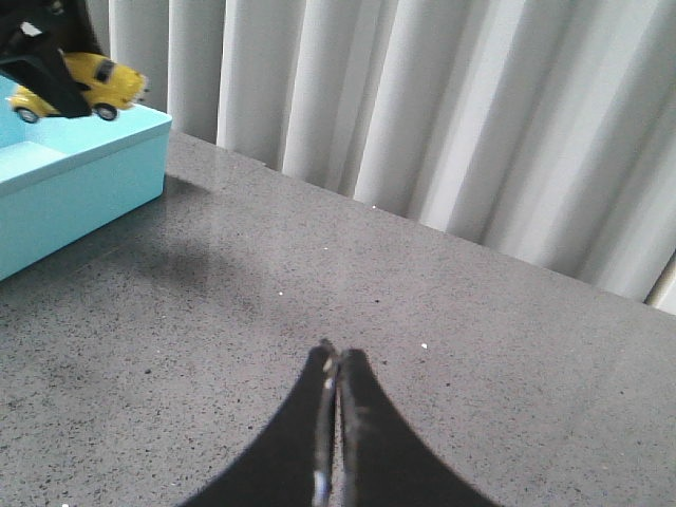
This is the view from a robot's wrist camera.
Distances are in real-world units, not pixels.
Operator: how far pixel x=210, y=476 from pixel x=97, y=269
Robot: The direct distance between pixel x=210, y=476 and pixel x=97, y=269 works out to 258 millimeters.
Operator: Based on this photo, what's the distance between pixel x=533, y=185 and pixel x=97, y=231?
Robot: The straight-line distance between pixel x=533, y=185 and pixel x=97, y=231 is 536 millimeters.
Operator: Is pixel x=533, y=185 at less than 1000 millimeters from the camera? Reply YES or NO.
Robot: YES.
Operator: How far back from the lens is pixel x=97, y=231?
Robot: Along the camera's viewing axis, pixel x=97, y=231 is 568 millimeters out.
